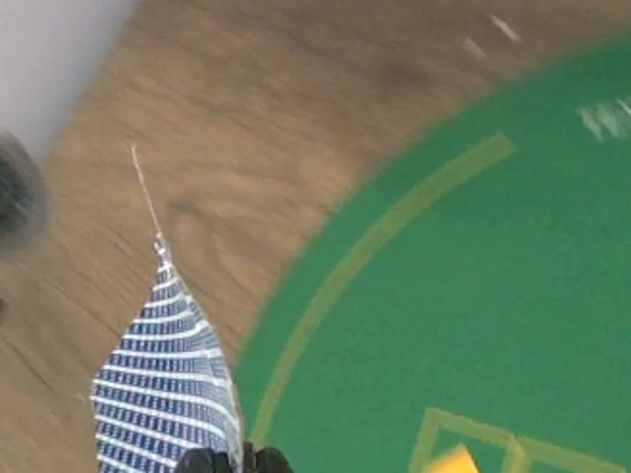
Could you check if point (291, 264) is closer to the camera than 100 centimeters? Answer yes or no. yes
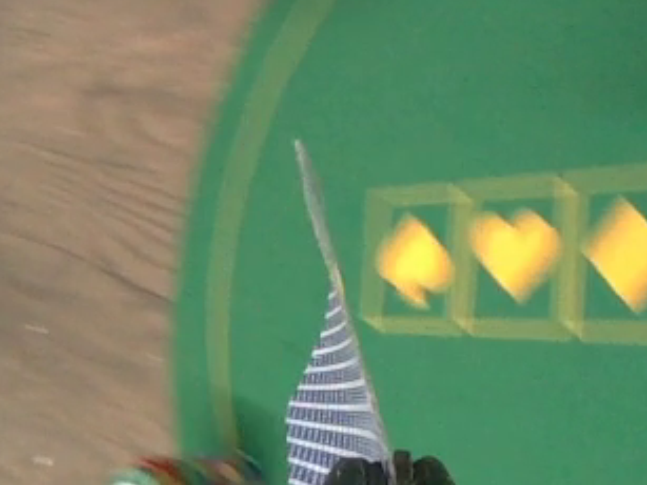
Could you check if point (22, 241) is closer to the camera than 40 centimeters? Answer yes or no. no
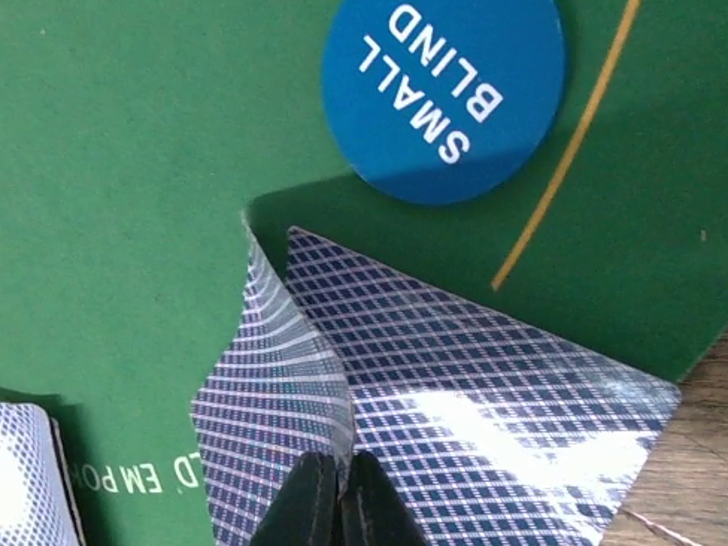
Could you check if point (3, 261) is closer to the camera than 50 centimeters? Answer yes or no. yes
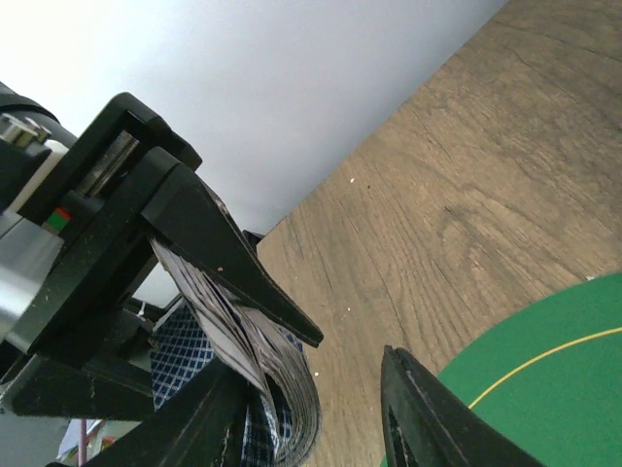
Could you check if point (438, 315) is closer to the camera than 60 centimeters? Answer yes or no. yes
